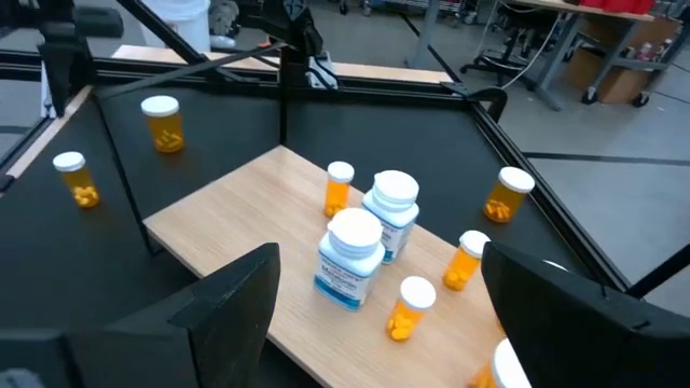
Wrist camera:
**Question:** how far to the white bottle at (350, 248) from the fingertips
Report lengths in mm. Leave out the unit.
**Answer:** 149

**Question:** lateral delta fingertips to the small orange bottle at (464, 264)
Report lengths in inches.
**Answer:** right: 3.7

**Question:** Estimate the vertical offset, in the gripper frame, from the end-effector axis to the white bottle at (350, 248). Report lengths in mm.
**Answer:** down: 71

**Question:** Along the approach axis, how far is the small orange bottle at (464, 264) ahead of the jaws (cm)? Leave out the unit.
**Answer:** 17.6

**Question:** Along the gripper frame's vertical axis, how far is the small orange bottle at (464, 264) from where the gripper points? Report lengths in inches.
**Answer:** down: 4.4

